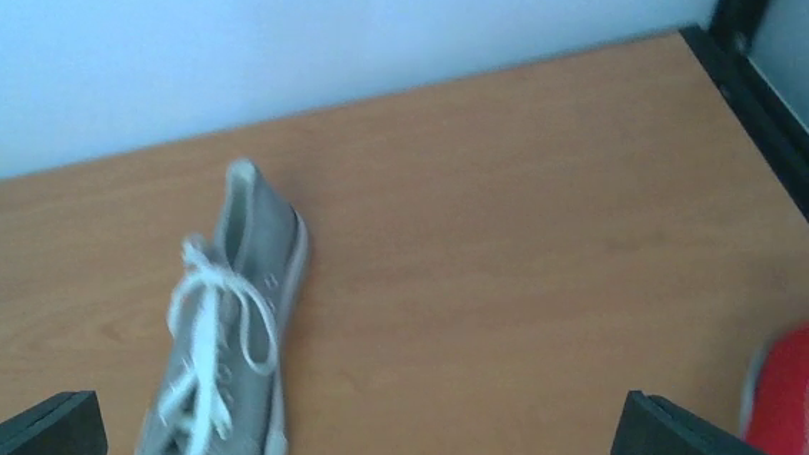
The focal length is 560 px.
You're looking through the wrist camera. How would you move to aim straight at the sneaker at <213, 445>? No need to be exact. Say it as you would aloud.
left eight centimetres / down seventeen centimetres
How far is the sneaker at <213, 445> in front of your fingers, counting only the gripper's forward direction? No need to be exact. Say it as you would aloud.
fifteen centimetres
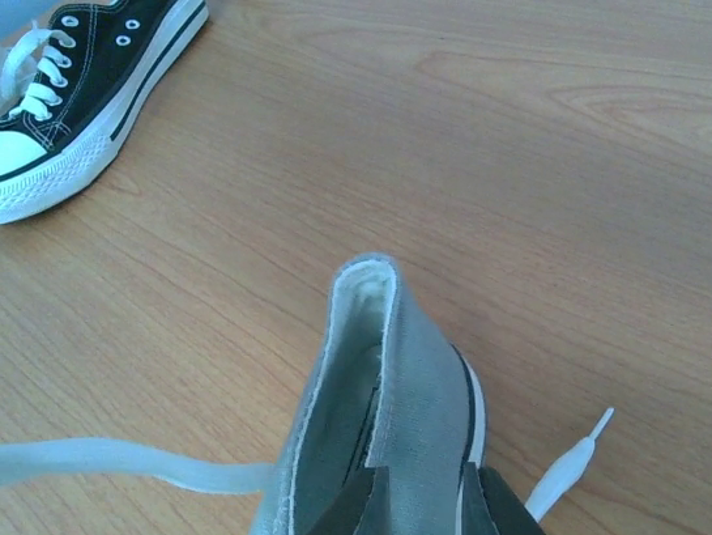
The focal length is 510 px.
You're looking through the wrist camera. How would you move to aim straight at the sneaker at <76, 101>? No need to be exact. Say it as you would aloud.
left twenty-three centimetres / up five centimetres
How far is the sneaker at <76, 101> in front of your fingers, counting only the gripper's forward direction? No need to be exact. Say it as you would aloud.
twenty-eight centimetres
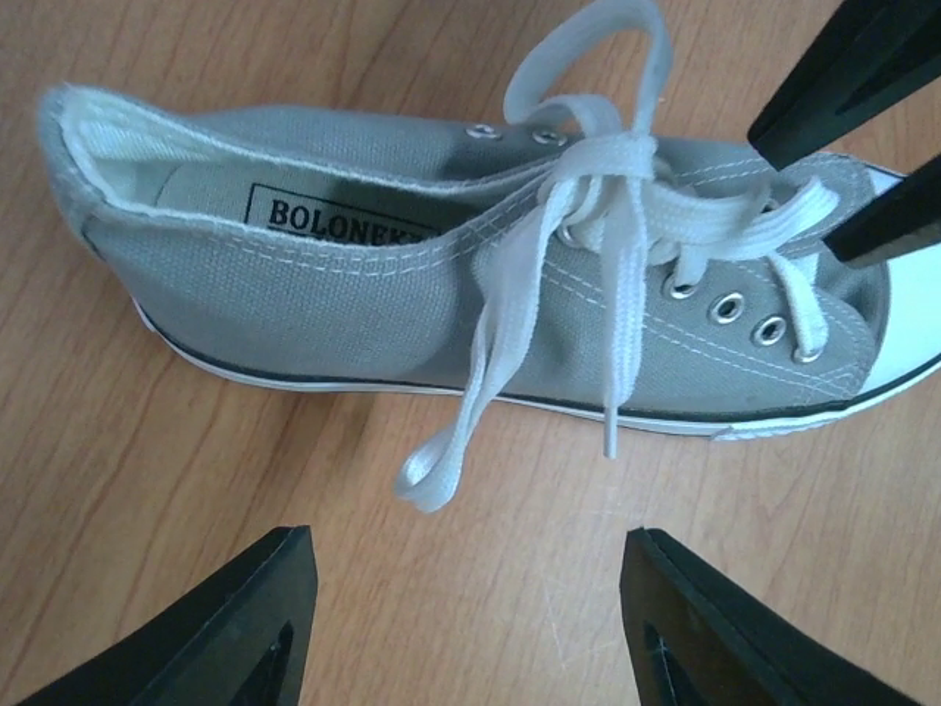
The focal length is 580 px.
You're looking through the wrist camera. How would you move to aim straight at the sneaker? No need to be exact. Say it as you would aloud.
right three centimetres / up four centimetres
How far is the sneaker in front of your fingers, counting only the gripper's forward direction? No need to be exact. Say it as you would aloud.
three centimetres
